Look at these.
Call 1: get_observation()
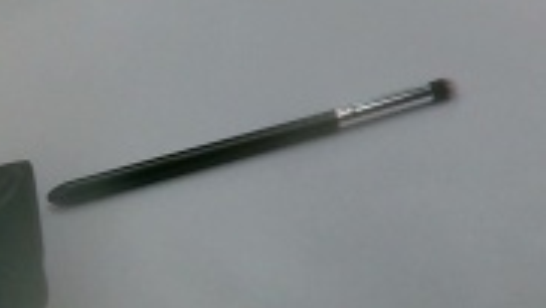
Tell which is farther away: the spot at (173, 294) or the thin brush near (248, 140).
the thin brush near (248, 140)
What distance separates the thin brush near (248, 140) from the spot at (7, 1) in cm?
about 16.8 cm
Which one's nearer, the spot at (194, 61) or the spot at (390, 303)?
the spot at (390, 303)
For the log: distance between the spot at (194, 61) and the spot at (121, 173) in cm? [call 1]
about 7.5 cm
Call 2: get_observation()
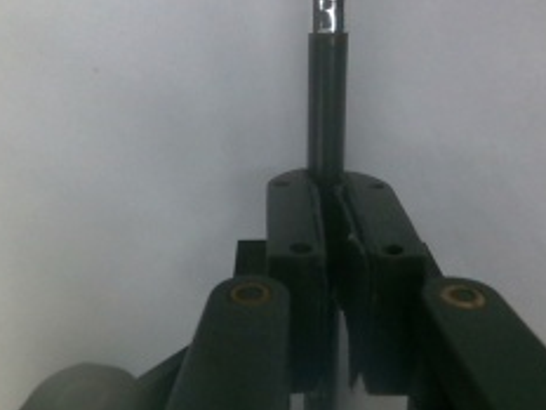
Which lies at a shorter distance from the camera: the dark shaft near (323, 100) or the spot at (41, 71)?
the dark shaft near (323, 100)
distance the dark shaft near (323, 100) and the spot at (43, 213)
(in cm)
about 7.5 cm
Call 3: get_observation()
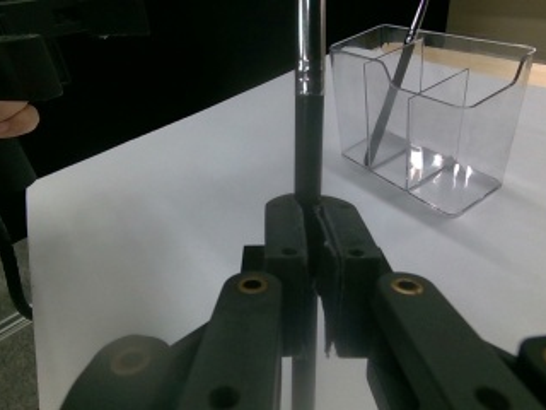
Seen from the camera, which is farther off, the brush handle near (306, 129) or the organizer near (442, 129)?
the organizer
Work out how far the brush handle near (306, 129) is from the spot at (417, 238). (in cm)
about 19.7 cm
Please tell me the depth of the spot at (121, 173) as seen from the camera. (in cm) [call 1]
about 22.5 cm
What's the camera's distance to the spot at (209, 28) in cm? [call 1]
about 30.1 cm
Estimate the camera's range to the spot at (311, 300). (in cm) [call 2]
about 7.5 cm
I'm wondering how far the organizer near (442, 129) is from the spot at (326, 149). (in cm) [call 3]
about 14.6 cm
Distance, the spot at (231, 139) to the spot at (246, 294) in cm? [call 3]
about 36.6 cm
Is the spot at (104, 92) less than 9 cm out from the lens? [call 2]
no
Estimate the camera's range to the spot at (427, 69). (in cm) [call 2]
about 11.2 cm
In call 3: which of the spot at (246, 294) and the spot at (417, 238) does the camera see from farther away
the spot at (417, 238)
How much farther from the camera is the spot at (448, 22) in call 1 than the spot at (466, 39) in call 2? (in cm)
18.7 cm
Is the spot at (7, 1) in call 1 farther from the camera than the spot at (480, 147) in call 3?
yes
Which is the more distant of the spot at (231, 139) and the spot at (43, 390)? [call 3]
the spot at (231, 139)
